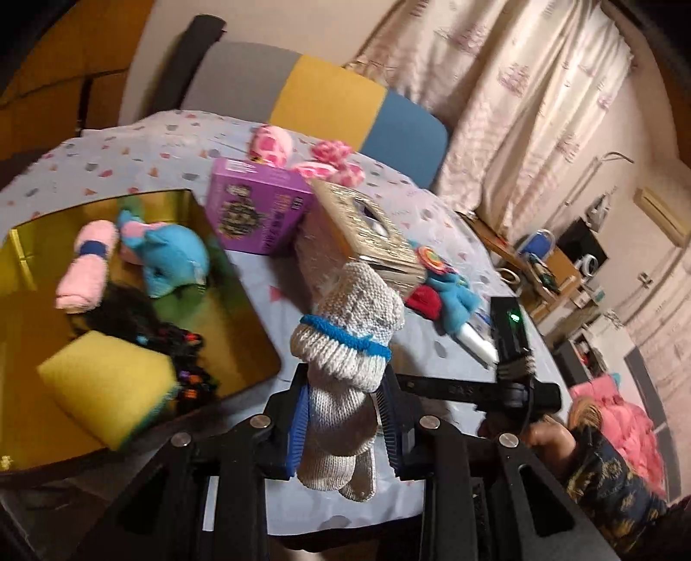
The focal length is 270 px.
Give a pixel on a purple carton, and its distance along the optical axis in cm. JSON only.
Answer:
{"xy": [255, 212], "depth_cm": 28.3}

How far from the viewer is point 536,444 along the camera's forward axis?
14.9 cm

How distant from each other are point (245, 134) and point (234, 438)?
75.2 cm

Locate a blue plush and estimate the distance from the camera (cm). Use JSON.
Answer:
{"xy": [173, 259], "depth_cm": 20.0}

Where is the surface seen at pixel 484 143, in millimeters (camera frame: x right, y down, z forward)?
(699, -777, 999)

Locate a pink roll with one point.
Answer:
(87,268)

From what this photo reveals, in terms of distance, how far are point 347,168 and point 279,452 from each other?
375mm

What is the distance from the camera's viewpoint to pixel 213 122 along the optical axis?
1.907ft

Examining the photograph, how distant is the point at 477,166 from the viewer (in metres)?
1.060

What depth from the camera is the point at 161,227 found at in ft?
0.649

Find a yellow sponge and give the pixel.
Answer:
(104,380)

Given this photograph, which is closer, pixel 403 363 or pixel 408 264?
pixel 408 264

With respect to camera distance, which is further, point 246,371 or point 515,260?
point 515,260

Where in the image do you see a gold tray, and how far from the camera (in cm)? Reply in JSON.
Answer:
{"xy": [242, 345], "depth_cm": 23.2}

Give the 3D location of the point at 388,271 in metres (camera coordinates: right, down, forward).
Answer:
(0.048, -0.031, 0.274)

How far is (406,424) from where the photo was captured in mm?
77

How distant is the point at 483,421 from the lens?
20.4 centimetres

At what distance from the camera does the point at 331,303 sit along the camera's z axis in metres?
0.110

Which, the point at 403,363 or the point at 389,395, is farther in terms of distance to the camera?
the point at 403,363

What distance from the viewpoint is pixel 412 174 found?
102.5 cm

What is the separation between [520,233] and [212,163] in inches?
70.83

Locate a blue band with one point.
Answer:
(350,341)

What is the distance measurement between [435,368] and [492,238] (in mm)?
1041
